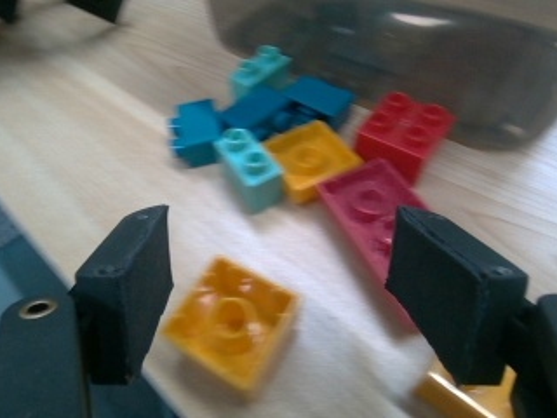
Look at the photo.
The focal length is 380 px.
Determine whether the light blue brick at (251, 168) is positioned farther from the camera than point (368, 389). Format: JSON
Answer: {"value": true}
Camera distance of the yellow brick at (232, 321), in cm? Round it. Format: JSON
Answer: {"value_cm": 13}
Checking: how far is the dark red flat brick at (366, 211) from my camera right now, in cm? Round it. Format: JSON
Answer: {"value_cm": 15}
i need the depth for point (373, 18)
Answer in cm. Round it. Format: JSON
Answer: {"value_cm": 16}
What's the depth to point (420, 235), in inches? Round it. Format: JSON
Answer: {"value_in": 3}
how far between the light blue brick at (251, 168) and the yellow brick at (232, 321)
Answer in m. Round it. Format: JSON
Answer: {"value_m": 0.06}
